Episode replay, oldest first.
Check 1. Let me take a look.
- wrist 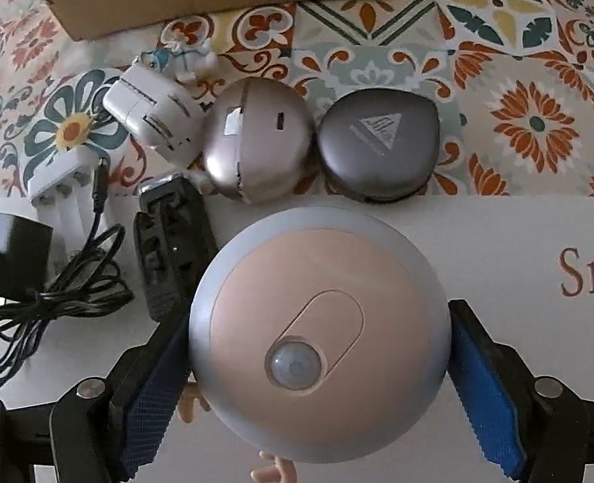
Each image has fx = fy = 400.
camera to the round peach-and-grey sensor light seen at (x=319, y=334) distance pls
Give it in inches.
3.6 inches
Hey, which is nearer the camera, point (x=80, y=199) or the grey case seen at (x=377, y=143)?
the grey case seen at (x=377, y=143)
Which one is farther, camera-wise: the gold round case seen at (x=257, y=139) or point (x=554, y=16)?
point (x=554, y=16)
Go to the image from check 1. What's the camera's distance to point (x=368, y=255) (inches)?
3.8 inches
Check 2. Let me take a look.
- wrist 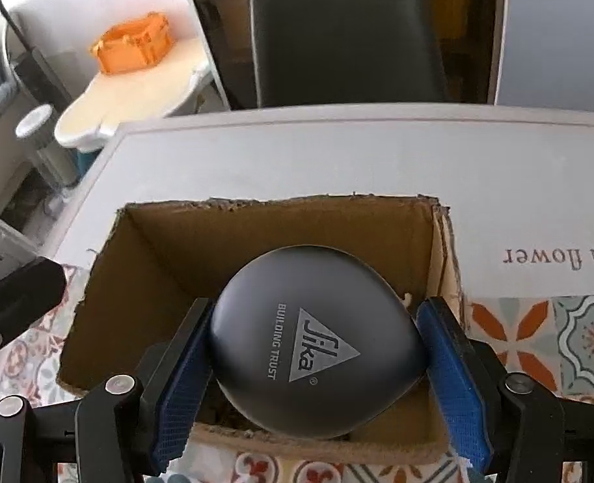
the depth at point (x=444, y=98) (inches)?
30.7 inches
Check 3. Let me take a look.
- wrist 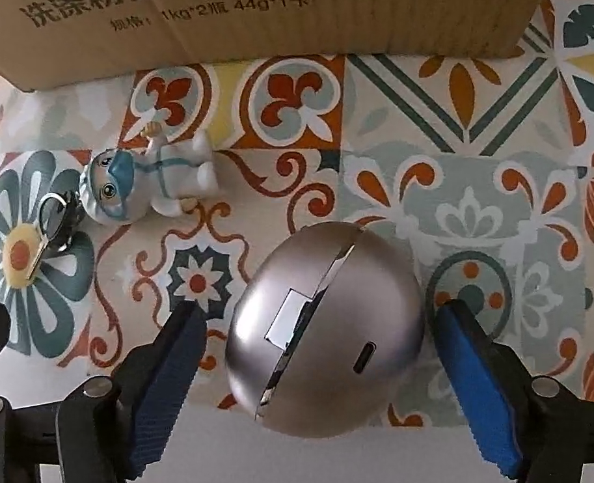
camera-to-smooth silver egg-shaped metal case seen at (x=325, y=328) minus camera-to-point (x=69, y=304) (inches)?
-1.8 inches
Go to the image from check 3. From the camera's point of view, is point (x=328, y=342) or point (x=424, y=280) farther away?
point (x=424, y=280)
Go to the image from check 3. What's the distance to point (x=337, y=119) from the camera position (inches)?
5.5 inches
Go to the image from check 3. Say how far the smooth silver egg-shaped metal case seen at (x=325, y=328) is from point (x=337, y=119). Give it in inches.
3.1 inches
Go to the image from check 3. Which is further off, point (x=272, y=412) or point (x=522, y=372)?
point (x=272, y=412)
